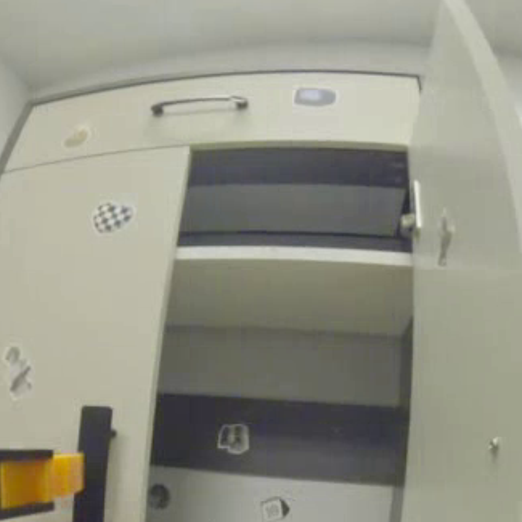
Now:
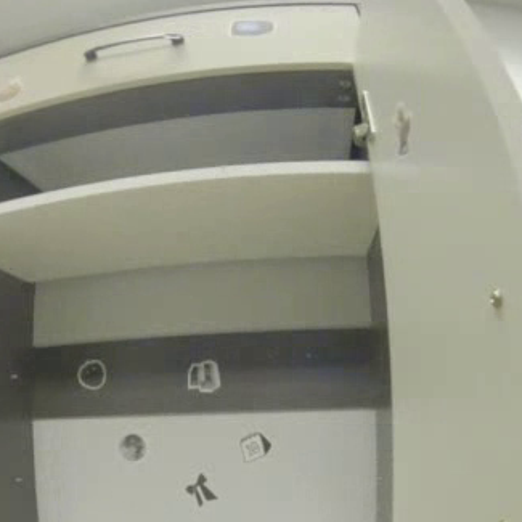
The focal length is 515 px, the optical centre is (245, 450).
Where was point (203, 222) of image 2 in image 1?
[250, 294]
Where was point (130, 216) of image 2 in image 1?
[182, 282]
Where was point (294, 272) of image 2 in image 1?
[332, 345]
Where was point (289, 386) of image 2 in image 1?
[314, 455]
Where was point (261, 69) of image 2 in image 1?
[321, 146]
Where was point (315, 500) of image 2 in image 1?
out of view
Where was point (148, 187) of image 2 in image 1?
[202, 260]
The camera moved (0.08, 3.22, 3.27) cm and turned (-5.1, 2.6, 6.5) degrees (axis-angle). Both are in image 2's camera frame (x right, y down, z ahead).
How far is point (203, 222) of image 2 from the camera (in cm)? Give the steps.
Match in image 1: (250, 294)
Lens distortion: too large to triangulate
Depth by eye ≈ 50.3 cm
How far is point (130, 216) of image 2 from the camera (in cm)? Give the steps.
Match in image 1: (182, 282)
Lens distortion: too large to triangulate
Depth by eye ≈ 47.7 cm
